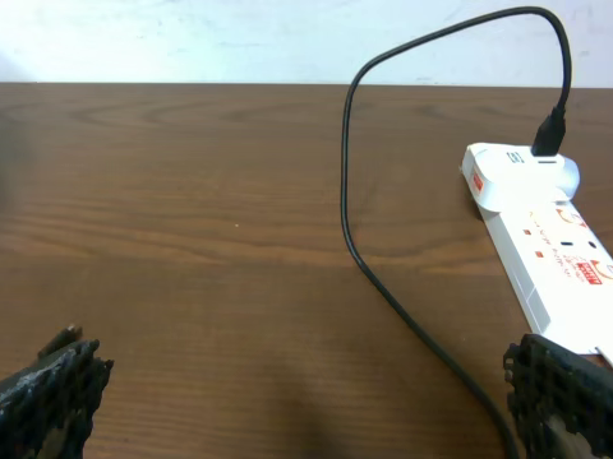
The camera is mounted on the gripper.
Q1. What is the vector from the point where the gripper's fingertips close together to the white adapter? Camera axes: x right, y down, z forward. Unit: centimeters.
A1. (16.5, 1.4, 13.8)

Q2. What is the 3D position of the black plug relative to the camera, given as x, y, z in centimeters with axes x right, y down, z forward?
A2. (17.8, -6.6, 28.8)

